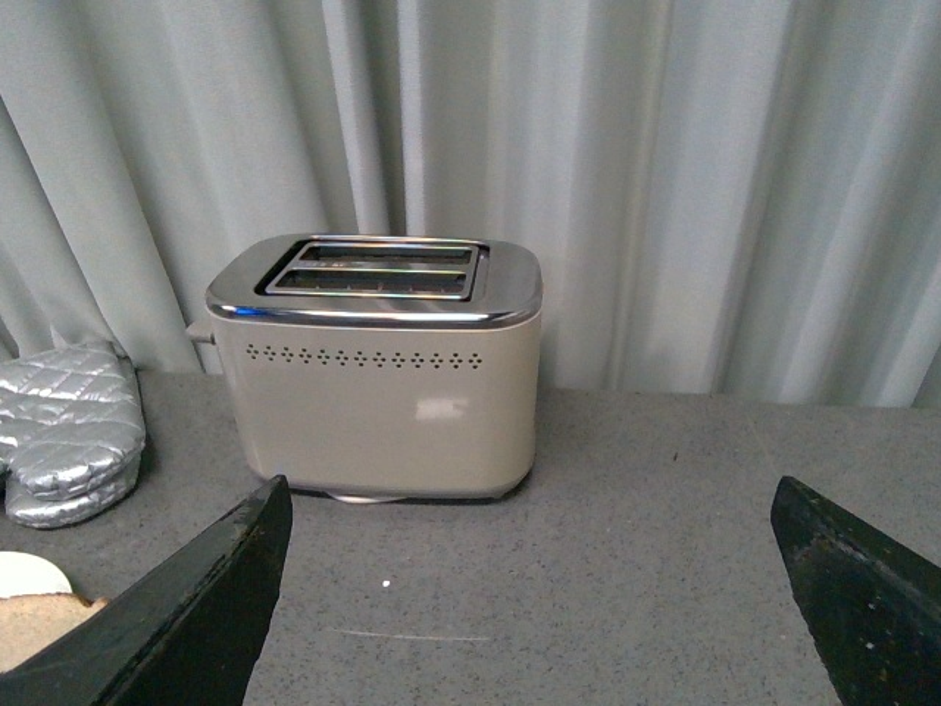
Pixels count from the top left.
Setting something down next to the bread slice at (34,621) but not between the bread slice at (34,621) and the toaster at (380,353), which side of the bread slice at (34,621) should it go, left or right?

left

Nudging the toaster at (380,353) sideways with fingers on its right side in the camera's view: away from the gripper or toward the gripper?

away from the gripper

